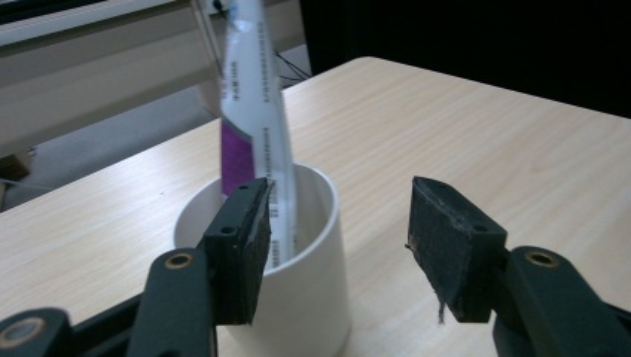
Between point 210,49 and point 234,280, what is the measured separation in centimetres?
160.2

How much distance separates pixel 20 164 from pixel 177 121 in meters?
0.890

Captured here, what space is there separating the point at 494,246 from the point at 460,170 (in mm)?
250

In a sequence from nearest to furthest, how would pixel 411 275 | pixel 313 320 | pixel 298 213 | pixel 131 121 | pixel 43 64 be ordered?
1. pixel 313 320
2. pixel 298 213
3. pixel 411 275
4. pixel 43 64
5. pixel 131 121

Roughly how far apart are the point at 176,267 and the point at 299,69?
1.932 meters

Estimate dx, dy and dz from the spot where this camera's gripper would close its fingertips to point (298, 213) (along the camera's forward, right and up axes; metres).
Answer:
(0.068, -0.019, -0.013)

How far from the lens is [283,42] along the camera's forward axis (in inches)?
65.79

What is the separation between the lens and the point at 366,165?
0.319 metres

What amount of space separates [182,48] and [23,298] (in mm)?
1400

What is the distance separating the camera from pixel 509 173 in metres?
0.285

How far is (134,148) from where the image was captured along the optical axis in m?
1.928

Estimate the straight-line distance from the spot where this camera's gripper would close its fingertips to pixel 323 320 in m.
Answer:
0.072

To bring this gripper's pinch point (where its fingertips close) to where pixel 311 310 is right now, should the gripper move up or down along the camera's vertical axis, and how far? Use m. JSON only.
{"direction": "down", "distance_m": 0.051}

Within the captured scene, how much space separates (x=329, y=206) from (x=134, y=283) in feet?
0.602

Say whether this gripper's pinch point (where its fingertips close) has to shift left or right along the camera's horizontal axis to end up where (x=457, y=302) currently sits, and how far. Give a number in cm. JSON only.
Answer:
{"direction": "right", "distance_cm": 2.2}

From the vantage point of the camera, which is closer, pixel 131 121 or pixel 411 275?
pixel 411 275

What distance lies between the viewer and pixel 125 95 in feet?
4.590

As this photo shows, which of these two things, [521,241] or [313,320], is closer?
[313,320]

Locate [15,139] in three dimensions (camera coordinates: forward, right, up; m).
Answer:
(1.269, -1.185, 0.153)

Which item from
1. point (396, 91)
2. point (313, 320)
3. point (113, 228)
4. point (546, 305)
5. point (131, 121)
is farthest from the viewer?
point (131, 121)

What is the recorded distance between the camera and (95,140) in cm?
207.2

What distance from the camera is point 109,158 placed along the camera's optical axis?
73.69 inches

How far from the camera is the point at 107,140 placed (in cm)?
204.8

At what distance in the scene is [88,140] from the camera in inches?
82.10

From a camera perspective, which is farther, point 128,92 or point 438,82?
point 128,92

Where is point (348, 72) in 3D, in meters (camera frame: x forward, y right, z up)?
(0.521, 0.057, 0.171)

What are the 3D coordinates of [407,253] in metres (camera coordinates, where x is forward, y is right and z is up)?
(0.233, 0.067, -0.055)
